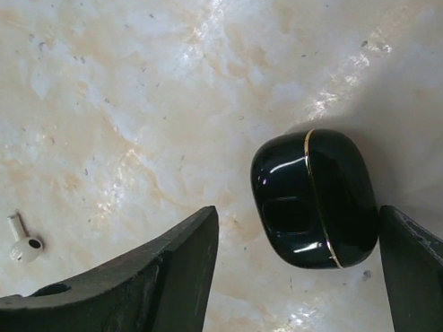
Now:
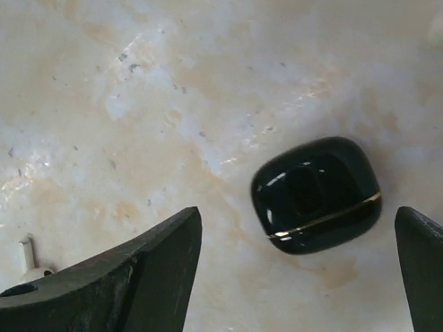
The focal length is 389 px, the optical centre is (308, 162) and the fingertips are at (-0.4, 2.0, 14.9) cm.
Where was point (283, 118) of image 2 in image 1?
[165, 72]
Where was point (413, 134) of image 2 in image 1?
[284, 66]
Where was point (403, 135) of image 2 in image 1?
[275, 69]
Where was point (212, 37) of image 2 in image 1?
[89, 1]
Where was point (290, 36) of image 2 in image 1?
out of view
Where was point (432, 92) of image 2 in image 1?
[292, 15]
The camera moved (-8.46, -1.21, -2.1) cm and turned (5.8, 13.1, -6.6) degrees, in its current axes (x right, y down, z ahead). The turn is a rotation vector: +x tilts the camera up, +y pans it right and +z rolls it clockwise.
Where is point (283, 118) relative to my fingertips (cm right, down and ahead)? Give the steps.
Same point in image 1: (165, 72)
Lens distortion: small
Corrected for the turn = (165, 72) rotated by (-5.8, -13.1, 6.6) degrees = (68, 82)
Shift in x = 68 - 283 = -215 px
Pixels from centre = 68 - 308 = -240 px
Depth = (focal length * move right - pixels from centre * move ahead) / shift = (389 * (-8.46) - (-240) * (-2.1)) / (-215) = (-3290.94 - 504) / (-215) = -3794.94 / (-215) = 17.7 cm
Right of the camera = (x - centre x) * depth / focal length = (283 - 308) * 17.7 / 389 = -1.1 cm
Down from the camera = (y - centre y) * depth / focal length = (118 - 162) * 17.7 / 389 = -2.0 cm
Offset = (right, down, depth) - fingertips = (-1.1, -2.0, 17.7) - (-0.4, 2.0, 14.9) = (-0.7, -4.0, 2.8) cm
Is that point where the fingertips would close? no
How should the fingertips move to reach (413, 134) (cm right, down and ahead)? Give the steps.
Same point in image 1: (284, 66)
Lens distortion: small
Corrected for the turn = (284, 66) rotated by (-5.8, -13.1, 6.6) degrees = (203, 97)
Shift in x = 203 - 413 = -210 px
Pixels from centre = 203 - 308 = -105 px
Depth = (focal length * move right - pixels from centre * move ahead) / shift = (389 * (-8.46) - (-105) * (-2.1)) / (-210) = (-3290.94 - 220.5) / (-210) = -3511.44 / (-210) = 16.7 cm
Right of the camera = (x - centre x) * depth / focal length = (413 - 308) * 16.7 / 389 = 4.5 cm
Down from the camera = (y - centre y) * depth / focal length = (134 - 162) * 16.7 / 389 = -1.2 cm
Offset = (right, down, depth) - fingertips = (4.5, -1.2, 16.7) - (-0.4, 2.0, 14.9) = (4.9, -3.2, 1.8) cm
Is that point where the fingertips would close? no
